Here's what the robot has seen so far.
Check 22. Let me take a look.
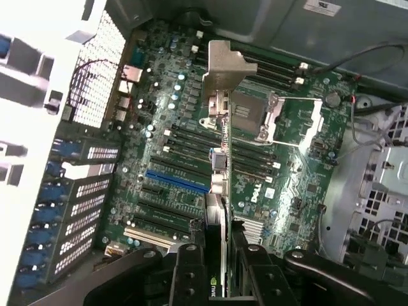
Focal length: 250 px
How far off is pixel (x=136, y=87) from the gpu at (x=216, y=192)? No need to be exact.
23 cm
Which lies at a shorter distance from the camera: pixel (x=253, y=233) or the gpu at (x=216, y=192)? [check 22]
the gpu at (x=216, y=192)
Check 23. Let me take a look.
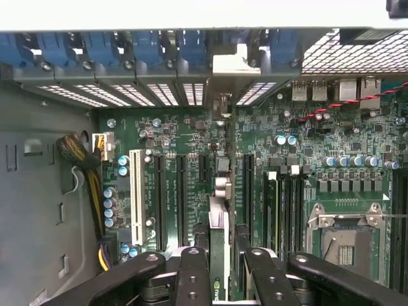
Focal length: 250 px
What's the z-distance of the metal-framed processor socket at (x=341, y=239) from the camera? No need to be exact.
23 cm
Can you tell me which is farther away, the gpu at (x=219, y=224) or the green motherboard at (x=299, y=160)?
the green motherboard
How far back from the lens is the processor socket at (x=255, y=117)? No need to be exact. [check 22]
33 cm
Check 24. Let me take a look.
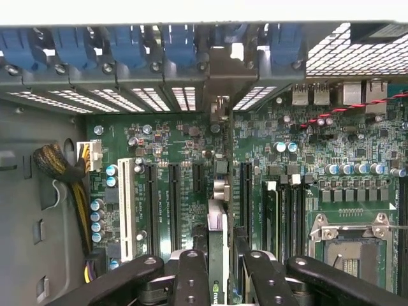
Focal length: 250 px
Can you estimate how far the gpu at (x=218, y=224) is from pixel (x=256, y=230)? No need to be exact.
9 cm
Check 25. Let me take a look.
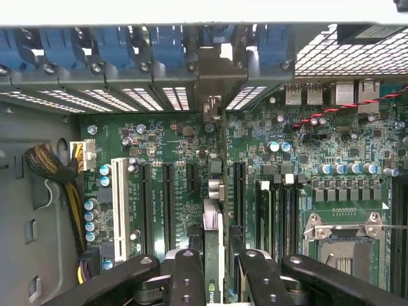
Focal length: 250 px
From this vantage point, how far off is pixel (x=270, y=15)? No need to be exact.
7 cm
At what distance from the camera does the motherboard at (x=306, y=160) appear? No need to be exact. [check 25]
22 cm
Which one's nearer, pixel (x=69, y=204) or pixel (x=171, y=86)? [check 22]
pixel (x=69, y=204)
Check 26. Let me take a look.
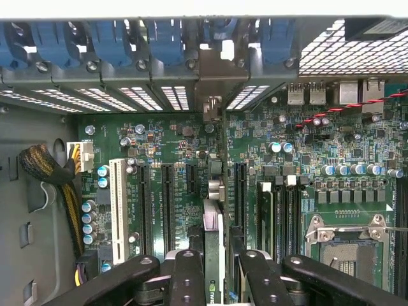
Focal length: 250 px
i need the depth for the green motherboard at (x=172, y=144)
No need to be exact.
21 cm
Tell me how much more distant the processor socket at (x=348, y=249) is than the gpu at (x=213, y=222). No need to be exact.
7 cm
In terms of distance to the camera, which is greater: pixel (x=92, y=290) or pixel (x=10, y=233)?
pixel (x=10, y=233)
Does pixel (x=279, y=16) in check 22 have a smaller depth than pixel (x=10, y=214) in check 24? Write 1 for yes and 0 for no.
0
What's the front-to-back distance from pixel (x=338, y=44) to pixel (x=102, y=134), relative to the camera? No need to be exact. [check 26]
9 cm
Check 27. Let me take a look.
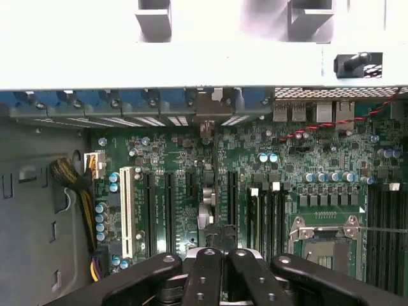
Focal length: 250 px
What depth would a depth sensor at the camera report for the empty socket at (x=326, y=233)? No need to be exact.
25 cm
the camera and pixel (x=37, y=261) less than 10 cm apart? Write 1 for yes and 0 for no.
0
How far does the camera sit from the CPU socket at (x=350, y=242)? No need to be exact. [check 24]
22 cm
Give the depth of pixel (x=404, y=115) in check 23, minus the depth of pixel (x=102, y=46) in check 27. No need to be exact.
14 cm
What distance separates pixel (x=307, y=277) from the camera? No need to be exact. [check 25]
9 cm
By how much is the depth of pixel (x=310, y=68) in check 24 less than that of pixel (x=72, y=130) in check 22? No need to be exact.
7 cm
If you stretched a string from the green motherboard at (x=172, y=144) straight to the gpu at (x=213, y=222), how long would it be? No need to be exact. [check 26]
9 cm
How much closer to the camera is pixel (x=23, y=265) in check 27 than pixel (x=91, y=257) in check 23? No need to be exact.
6 cm
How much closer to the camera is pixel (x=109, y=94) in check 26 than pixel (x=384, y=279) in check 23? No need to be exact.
11 cm
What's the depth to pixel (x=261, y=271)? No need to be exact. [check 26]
9 cm
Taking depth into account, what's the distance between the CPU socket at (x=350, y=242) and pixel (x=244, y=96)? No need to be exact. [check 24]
17 cm
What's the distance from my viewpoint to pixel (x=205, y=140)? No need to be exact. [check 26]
21 cm
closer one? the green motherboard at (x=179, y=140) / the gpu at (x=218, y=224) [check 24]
the gpu
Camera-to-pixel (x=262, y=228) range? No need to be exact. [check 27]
24 cm
